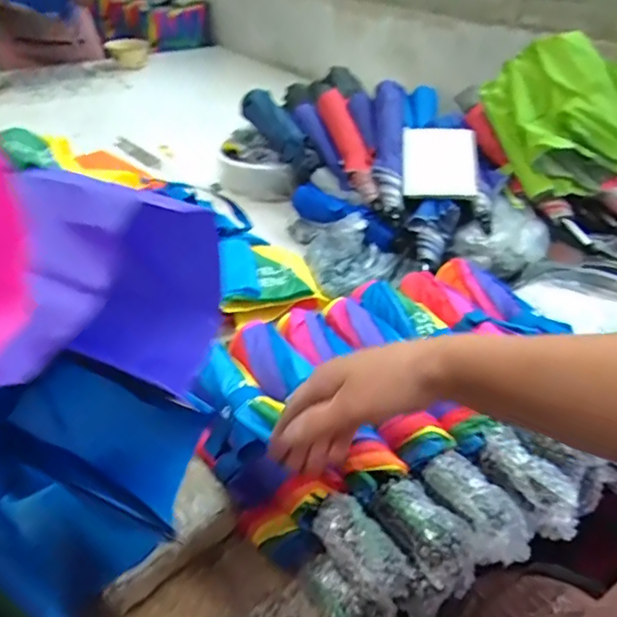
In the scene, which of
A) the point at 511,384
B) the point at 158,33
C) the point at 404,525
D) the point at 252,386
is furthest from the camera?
the point at 158,33

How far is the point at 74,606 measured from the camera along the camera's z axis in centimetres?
44.2

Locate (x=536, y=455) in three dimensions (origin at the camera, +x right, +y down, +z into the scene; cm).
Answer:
(20.7, 13.3, 49.4)

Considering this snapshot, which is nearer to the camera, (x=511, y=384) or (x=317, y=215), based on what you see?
(x=511, y=384)

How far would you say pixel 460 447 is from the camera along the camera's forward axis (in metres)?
0.502

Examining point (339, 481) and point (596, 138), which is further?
point (596, 138)

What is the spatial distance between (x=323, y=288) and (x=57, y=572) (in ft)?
1.653

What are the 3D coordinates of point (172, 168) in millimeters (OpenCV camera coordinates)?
(-341, -352, 1371)

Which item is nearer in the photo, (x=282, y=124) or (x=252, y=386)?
(x=252, y=386)

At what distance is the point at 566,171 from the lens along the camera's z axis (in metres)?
0.867

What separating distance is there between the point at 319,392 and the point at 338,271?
1.495ft

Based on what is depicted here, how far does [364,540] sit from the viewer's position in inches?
15.69

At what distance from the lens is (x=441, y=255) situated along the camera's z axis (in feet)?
2.663

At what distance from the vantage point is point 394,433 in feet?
1.601

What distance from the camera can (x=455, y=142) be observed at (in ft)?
3.093

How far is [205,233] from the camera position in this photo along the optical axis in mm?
334

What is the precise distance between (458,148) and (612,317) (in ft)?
1.271

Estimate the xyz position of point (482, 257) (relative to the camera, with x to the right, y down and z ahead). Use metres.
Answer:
(0.259, -0.076, 0.815)

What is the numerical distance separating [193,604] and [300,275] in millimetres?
485

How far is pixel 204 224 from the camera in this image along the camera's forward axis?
1.085 feet

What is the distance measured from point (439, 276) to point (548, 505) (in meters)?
0.342

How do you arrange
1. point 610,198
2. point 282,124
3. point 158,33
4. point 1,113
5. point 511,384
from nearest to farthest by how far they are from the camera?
point 511,384
point 610,198
point 282,124
point 1,113
point 158,33

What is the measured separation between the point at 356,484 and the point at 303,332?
0.181 meters
